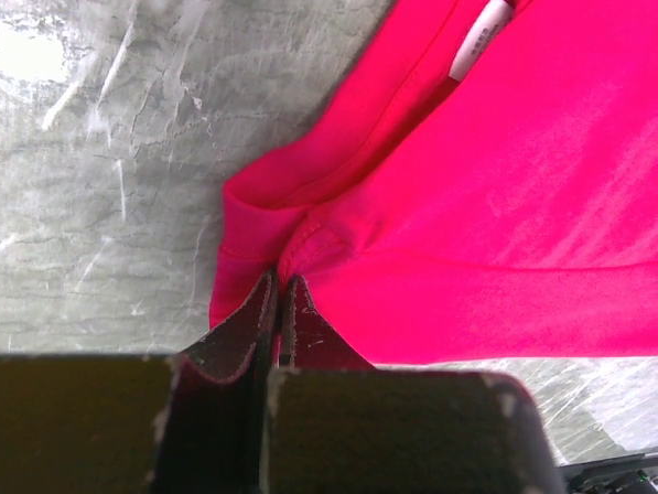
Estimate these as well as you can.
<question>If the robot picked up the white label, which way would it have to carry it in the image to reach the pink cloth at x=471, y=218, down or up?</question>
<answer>Down</answer>
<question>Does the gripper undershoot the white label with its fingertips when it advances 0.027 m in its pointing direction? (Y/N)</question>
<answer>Y</answer>
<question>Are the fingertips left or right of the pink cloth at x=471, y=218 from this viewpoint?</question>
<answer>Left</answer>
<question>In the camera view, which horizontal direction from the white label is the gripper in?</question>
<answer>Left</answer>
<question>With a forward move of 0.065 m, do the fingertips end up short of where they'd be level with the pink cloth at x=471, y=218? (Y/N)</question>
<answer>N</answer>
